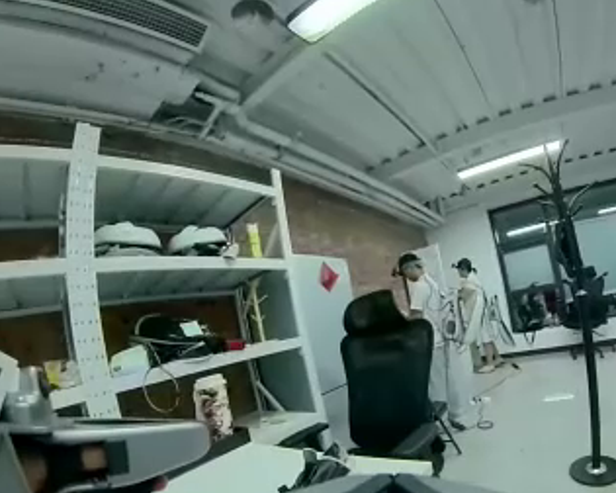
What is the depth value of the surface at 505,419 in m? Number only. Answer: 1.69
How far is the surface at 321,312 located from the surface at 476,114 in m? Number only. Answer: 2.48
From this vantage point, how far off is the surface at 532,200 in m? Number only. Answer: 3.72
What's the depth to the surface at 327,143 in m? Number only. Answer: 3.11
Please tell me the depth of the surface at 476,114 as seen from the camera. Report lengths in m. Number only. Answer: 2.65
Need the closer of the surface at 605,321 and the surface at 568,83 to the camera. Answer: surface at 568,83
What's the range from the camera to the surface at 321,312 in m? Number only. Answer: 1.76
